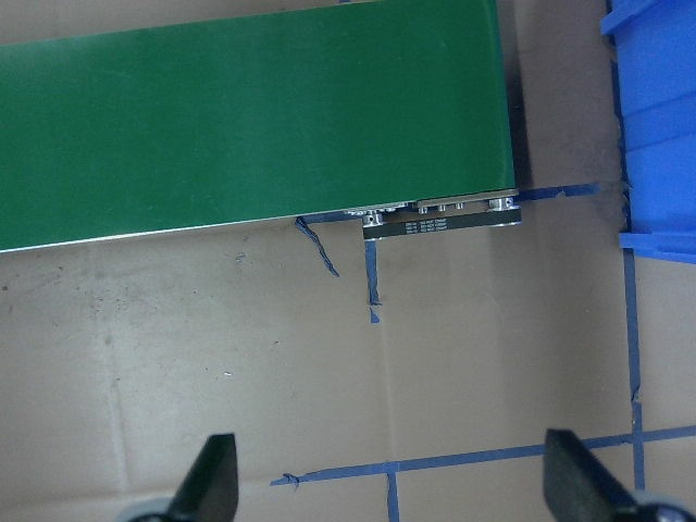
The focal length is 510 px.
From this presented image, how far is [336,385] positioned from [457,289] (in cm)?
14.1

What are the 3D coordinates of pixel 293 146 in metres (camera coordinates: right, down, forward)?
(-0.043, -0.086, 0.380)

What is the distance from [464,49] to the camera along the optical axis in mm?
379

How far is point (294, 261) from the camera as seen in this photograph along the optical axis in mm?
456

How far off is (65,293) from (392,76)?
0.339 m

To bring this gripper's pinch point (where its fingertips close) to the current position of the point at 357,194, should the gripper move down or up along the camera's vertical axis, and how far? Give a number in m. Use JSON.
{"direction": "up", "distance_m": 0.108}

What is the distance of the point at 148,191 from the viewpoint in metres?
0.378

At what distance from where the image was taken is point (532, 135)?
455 millimetres

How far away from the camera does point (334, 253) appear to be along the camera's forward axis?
457 millimetres

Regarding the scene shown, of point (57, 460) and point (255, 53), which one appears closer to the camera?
point (255, 53)

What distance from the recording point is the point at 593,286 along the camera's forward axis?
466 millimetres

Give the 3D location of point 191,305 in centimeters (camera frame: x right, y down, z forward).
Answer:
(-14.3, 4.0, 45.6)

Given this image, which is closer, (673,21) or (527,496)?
(673,21)

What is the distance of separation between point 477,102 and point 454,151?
41 millimetres

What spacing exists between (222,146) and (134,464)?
30.5 cm

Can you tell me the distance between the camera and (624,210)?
462mm

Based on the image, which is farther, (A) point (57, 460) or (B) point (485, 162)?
(A) point (57, 460)

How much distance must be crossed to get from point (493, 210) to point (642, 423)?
0.271 m

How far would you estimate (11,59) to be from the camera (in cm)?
37.0

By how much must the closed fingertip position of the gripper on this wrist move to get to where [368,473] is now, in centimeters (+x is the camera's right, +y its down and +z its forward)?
(0.5, 14.1, 31.2)

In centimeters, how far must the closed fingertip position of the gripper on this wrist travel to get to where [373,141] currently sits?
26.5

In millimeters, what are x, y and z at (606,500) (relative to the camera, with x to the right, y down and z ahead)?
(56, 52, 110)

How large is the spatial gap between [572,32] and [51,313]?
52.9cm

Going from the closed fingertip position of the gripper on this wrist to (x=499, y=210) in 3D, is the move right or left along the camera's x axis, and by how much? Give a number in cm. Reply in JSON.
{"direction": "right", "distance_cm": 10.2}

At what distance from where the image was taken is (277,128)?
1.242 feet
